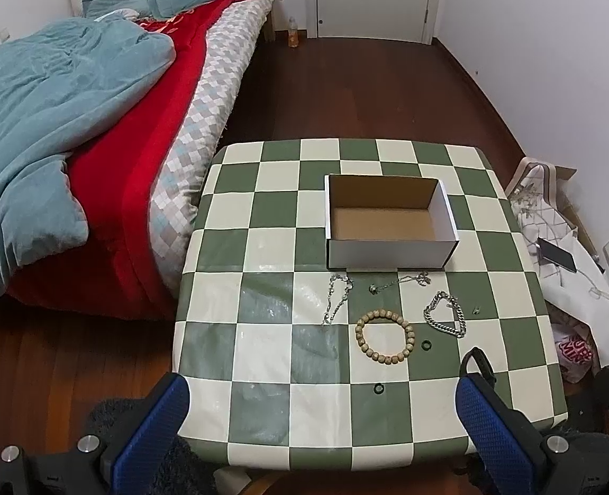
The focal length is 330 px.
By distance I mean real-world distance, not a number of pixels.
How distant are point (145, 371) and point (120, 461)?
0.912 m

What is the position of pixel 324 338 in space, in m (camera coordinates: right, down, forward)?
(0.026, 0.119, 0.413)

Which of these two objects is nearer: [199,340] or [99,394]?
[199,340]

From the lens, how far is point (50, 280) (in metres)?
0.598

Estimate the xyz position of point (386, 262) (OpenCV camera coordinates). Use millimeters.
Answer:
(116, 20, 451)

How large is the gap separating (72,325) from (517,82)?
6.820 feet

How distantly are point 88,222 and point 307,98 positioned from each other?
4.324 feet

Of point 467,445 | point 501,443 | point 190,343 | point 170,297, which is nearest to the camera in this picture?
point 501,443

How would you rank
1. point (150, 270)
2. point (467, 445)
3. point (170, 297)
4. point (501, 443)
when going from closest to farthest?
point (501, 443) → point (467, 445) → point (150, 270) → point (170, 297)

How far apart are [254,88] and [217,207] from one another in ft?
4.445

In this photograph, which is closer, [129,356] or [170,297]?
[170,297]

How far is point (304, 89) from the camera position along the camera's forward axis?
159.9 cm

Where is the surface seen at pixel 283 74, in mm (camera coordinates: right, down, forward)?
(-130, -1018, 1717)

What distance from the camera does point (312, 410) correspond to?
361 mm

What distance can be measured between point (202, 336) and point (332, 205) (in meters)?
0.287

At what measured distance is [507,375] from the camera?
0.362 meters

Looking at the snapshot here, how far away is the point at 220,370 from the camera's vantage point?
393 mm

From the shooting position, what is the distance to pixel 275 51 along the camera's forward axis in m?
1.957

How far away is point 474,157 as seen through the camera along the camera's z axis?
0.608 meters

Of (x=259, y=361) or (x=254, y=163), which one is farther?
(x=254, y=163)

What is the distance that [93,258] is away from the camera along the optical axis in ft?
1.819

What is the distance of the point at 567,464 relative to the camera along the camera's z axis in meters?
0.045

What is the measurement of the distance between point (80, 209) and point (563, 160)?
1.469m
